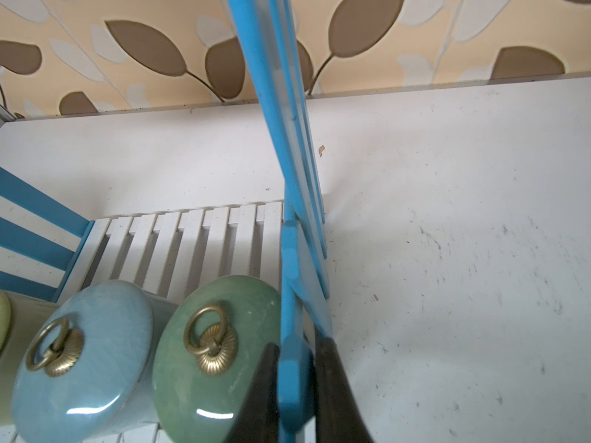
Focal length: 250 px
### Which is farther away in this picture, the sage-green canister at [218, 360] or the spot at [345, 80]?
Farther: the spot at [345, 80]

### What's the z-distance of the spot at [3, 91] from the camera?
46.6 centimeters.

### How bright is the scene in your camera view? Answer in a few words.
Bright and well lit

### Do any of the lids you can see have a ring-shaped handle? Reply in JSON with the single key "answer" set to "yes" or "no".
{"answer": "yes"}

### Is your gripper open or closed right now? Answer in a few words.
Nearly closed, around a blue part

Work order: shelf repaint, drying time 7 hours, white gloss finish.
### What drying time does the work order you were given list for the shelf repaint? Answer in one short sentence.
The listed drying time is 7 hours.

